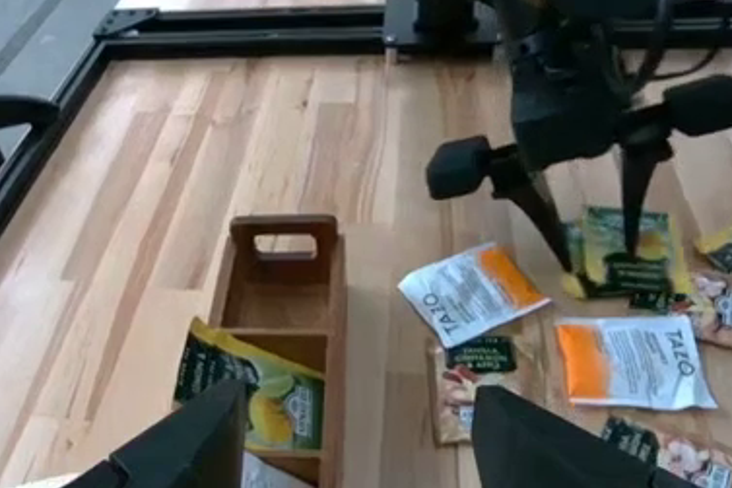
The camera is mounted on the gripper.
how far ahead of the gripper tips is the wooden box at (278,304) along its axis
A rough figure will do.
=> 310 mm
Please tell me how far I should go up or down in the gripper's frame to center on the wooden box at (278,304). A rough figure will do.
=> down 91 mm
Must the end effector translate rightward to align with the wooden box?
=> no
